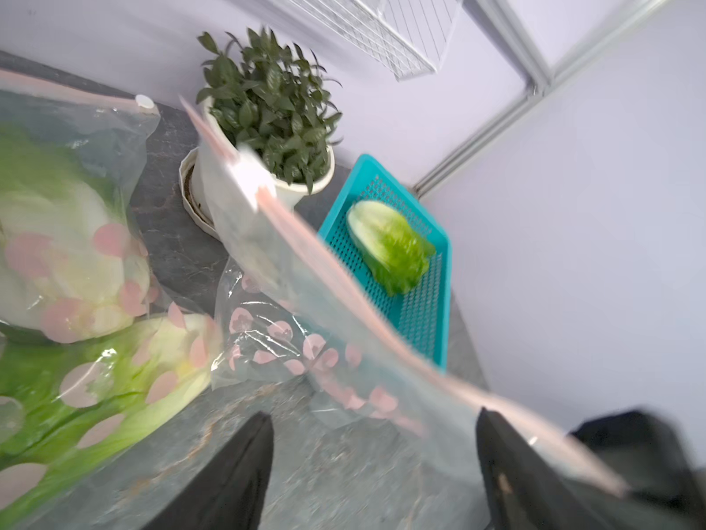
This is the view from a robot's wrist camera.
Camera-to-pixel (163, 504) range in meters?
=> 0.285 metres
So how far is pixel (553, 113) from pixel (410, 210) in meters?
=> 0.407 metres
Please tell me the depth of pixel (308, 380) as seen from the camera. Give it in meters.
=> 0.420 metres
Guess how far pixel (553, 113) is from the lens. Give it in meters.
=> 0.655 metres
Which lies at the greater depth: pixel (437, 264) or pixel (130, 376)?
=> Pixel (437, 264)
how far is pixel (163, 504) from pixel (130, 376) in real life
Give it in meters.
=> 0.145 metres
